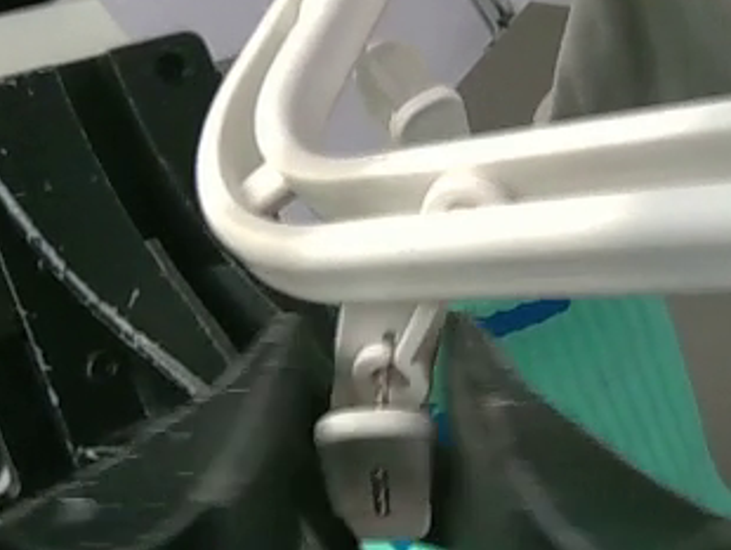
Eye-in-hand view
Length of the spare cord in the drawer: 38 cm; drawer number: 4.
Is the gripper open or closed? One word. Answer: Closed
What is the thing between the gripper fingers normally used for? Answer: It is a clip normally used to hang up laundry such as socks.
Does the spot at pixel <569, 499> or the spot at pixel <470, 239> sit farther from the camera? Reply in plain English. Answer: The spot at pixel <470, 239> is further away.
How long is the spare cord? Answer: 38 cm
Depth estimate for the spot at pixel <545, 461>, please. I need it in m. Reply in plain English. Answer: I'd estimate 0.088 m.
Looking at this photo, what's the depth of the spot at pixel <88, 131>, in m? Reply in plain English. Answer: It's about 0.185 m away.
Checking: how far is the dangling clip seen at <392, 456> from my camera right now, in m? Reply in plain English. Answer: 0.133 m, roughly.
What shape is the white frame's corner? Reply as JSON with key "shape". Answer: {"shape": "rounded"}
